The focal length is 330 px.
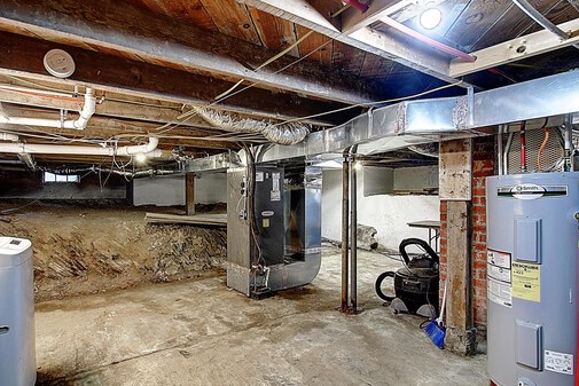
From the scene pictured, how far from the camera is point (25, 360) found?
189 centimetres

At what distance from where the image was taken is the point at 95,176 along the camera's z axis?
29.1 feet

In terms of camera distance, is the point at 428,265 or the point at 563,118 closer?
the point at 563,118

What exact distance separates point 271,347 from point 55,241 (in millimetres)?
3796

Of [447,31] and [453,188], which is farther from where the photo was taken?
[453,188]

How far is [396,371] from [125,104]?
9.75 feet

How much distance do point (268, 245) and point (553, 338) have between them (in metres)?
3.05

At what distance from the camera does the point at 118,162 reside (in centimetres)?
606

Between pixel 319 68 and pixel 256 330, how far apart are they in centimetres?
241

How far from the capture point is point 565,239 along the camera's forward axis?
1946 mm

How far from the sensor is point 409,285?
11.6ft

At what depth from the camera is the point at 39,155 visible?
4684mm

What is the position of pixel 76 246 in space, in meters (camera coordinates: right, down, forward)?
(-3.19, 0.80, 4.70)

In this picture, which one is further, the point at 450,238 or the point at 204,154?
the point at 204,154

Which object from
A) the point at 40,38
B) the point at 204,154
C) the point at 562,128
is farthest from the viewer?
the point at 204,154

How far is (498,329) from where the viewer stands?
2180 mm

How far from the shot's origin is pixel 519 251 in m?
2.07

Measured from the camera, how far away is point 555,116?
1.89 metres

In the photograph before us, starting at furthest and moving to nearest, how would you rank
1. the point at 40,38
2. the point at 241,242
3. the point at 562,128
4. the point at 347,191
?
the point at 241,242 → the point at 347,191 → the point at 562,128 → the point at 40,38

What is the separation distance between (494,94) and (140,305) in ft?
13.0

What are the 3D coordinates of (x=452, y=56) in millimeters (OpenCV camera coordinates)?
(932, -787, 1995)

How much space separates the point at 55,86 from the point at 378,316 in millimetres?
3558

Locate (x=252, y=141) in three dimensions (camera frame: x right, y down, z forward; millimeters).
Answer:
(-453, -618, 3959)
